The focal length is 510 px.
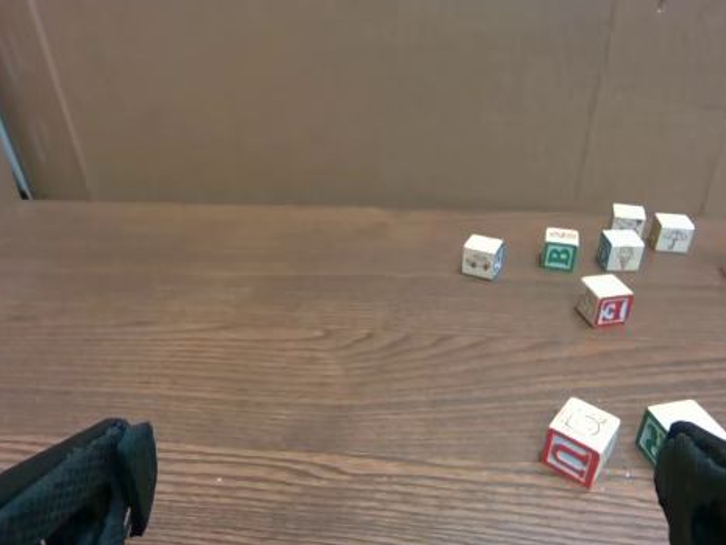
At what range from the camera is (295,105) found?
60.6 cm

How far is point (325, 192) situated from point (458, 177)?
6.71 inches

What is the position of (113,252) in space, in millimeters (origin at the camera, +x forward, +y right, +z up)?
(553, -266, 22)

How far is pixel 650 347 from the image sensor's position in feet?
1.228

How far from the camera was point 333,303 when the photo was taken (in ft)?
1.462

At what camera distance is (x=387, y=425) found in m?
0.322

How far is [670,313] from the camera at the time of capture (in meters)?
0.410

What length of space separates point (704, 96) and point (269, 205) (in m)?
0.509

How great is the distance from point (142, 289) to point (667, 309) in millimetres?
466

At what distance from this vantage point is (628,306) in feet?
1.290

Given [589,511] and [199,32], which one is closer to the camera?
[589,511]

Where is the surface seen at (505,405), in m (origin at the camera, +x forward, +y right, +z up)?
(0.332, 0.094, -0.088)

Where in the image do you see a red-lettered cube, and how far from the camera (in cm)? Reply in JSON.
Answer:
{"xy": [581, 442], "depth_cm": 26.5}

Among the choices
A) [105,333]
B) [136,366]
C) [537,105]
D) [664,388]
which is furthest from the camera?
[537,105]

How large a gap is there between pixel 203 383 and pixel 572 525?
0.251 m

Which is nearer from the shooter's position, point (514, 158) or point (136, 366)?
point (136, 366)

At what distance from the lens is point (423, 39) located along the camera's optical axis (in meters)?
0.539

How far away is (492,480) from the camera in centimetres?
28.2
